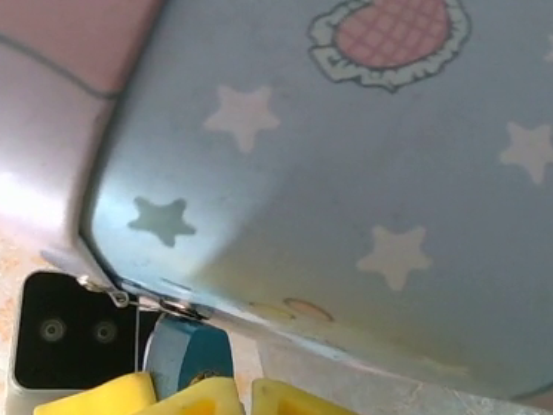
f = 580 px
[INFO] lens-to-pixel (154, 166) distance: 6 centimeters
[INFO] pixel (267, 400) vs pixel (175, 208) farther: Pixel (267, 400)
[INFO] Euclidean pixel (175, 208)–pixel (267, 400): 4 centimeters
